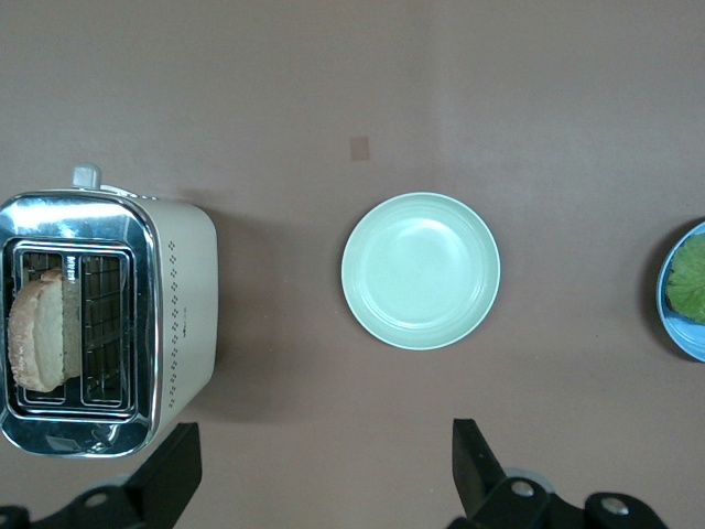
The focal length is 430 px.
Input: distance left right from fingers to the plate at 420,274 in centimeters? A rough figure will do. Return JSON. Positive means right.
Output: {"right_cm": 9}
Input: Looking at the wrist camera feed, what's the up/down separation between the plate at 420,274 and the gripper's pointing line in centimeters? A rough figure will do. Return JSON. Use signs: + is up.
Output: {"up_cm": 2}
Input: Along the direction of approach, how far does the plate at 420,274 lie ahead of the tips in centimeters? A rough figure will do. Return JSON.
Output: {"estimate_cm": 39}
